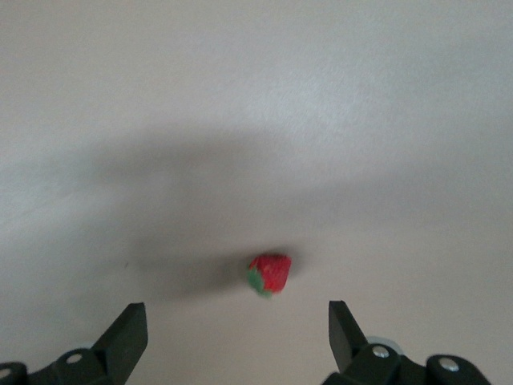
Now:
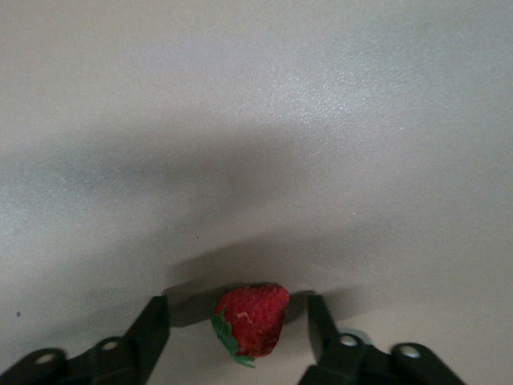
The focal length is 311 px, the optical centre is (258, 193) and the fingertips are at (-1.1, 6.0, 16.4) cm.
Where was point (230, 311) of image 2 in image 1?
[260, 266]
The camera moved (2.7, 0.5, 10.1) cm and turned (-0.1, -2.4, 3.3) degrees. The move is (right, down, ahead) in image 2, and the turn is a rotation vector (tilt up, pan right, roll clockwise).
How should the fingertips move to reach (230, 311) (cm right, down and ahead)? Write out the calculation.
Match in image 1: (260, 266)
Lens distortion: small
Without the rotation = (260, 266) rotated by (0.1, 2.4, -3.3) degrees = (277, 265)
Shift in x = 277 - 230 = 47 px
Pixels from centre = 277 - 258 = 19 px
Depth = (focal length * move right - pixels from centre * move ahead) / shift = (311 * 2.7 - 19 * 10.1) / 47 = (839.7 - 191.9) / 47 = 647.8 / 47 = 13.8 cm
Right of the camera = (x - centre x) * depth / focal length = (230 - 258) * 13.8 / 311 = -1.2 cm
Down from the camera = (y - centre y) * depth / focal length = (311 - 193) * 13.8 / 311 = 5.2 cm
From the fingertips = (right, down, depth) - fingertips = (-1.2, 5.2, 13.8) - (-1.1, 6.0, 16.4) = (-0.1, -0.8, -2.6) cm
If I closed now, would that point be between the fingertips? maybe
